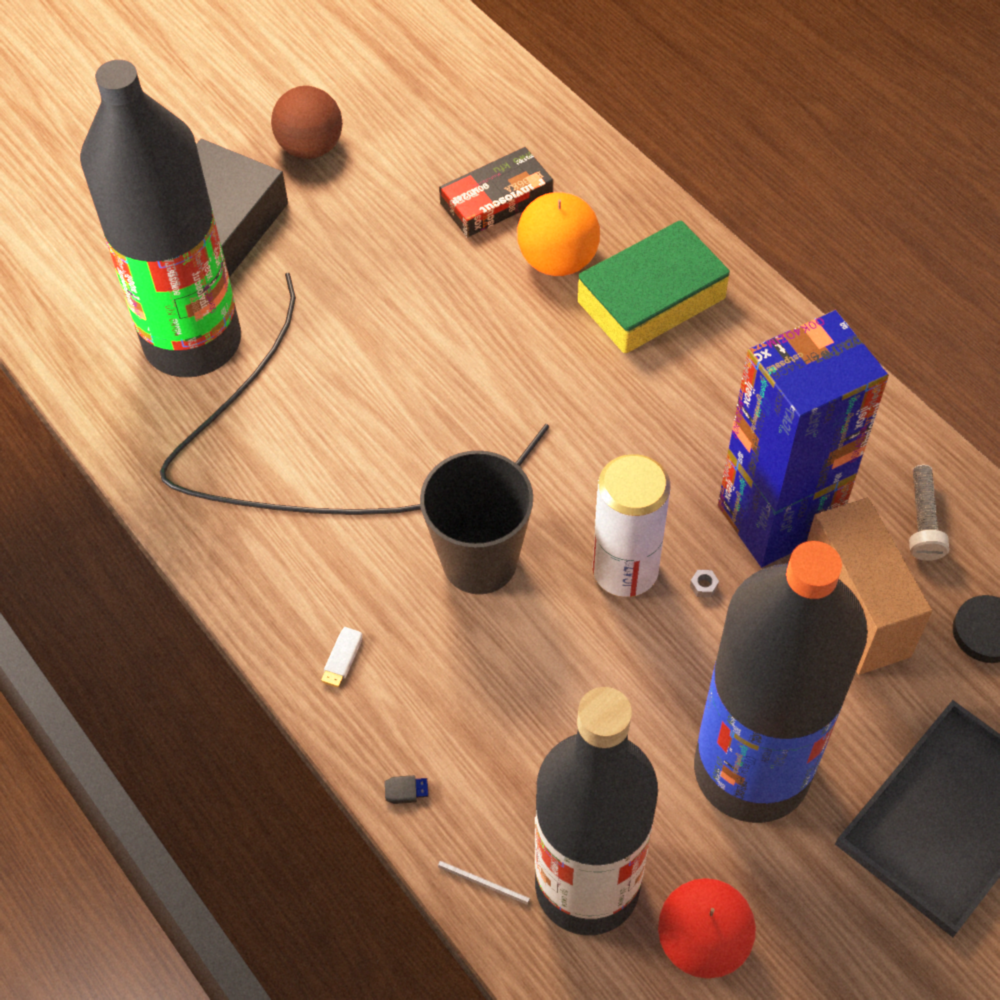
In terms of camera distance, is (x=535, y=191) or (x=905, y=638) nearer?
(x=905, y=638)

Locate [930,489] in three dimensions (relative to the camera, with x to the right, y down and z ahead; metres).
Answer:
(0.349, -0.009, 1.317)

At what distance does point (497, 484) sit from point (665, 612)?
16.7 centimetres

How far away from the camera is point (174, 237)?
1.26 metres

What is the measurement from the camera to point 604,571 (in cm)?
126.9

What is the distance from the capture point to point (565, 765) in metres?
0.98

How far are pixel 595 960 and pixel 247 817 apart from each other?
990mm

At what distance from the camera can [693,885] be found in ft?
3.66

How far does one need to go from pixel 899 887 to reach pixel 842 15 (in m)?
2.00

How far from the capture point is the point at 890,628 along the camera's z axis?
1196mm

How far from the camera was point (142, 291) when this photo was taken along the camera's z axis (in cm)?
131.5

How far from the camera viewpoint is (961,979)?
113.2cm

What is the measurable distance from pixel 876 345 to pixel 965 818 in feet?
4.39

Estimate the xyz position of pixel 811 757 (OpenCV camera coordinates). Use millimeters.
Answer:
(212, 175, 1106)

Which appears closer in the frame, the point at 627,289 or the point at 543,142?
the point at 627,289

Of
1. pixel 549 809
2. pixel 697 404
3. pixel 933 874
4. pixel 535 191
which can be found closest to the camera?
pixel 549 809

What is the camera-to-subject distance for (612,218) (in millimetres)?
1500

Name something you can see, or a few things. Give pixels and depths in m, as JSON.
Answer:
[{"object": "tray", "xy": [936, 821], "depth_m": 1.189}]
